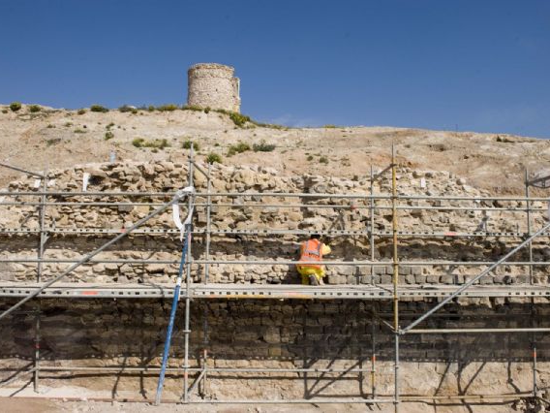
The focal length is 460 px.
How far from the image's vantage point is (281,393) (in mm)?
6957

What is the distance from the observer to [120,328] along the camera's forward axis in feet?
23.2

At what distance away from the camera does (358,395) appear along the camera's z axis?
7.00m

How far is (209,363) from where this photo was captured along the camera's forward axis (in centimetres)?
702

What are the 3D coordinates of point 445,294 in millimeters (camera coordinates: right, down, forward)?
(2467, 1265, 6566)

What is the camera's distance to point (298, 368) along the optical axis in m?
7.02

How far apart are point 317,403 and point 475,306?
2.93 metres

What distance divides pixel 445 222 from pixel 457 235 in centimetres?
108

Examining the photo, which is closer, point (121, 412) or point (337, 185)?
point (121, 412)

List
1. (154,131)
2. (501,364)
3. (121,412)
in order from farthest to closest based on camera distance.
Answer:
(154,131), (501,364), (121,412)

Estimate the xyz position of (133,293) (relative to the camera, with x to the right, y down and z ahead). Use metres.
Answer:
(-1.86, 1.14, 6.09)

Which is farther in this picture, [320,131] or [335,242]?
[320,131]

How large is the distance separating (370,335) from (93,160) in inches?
530

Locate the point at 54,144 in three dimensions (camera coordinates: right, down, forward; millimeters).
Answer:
(-8976, -2508, 19025)

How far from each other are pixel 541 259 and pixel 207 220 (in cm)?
569

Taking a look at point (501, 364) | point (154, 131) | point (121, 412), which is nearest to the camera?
point (121, 412)

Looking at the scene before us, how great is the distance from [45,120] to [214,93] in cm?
914

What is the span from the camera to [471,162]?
50.3 feet

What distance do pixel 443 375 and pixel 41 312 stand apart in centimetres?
627

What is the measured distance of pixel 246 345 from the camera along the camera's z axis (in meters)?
7.09

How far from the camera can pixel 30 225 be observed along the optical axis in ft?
25.0

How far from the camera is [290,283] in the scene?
7598 mm
